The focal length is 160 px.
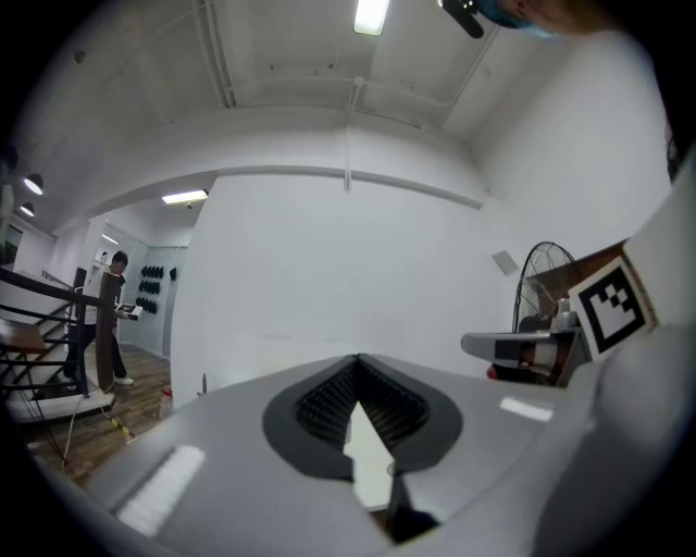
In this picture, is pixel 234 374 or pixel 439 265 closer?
pixel 234 374

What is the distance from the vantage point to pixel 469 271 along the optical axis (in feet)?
3.365

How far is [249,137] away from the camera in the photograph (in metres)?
1.042

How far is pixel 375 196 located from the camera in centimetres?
107.2

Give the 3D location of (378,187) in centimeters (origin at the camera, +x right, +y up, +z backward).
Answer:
(21.8, 65.5, -110.2)

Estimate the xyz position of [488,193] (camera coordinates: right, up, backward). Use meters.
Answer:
(1.427, 0.860, -1.266)

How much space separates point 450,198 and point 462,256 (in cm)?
54.4

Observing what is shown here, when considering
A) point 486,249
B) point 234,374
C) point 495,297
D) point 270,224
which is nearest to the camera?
point 234,374

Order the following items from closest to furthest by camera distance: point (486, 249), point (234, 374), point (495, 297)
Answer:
point (234, 374), point (495, 297), point (486, 249)

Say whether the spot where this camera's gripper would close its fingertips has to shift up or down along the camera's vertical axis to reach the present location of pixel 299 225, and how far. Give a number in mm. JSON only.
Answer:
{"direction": "up", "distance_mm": 357}

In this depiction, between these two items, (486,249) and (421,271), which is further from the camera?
(486,249)

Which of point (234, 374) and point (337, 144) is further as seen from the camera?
point (337, 144)

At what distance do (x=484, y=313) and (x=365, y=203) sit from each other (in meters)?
1.131

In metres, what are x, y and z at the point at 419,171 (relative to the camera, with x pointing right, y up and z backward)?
(0.577, 0.873, -1.155)

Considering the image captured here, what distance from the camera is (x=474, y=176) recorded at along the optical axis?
131.7 cm

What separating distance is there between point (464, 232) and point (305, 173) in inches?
51.24

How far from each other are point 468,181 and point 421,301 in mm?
1363

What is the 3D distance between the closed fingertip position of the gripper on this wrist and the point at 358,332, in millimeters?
735

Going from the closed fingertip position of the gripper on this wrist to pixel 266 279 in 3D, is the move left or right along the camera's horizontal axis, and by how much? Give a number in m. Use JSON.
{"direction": "left", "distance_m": 0.441}

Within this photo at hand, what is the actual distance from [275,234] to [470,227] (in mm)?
1468

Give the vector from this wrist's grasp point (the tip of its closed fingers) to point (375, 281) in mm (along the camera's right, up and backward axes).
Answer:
(139, 30, -788)

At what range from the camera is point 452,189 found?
1.163 metres

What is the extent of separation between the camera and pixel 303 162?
1000 mm

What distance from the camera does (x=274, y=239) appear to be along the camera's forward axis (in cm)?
87.6

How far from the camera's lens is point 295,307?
2.610ft

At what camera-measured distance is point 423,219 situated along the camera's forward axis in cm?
108.4

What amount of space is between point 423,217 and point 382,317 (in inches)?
30.78
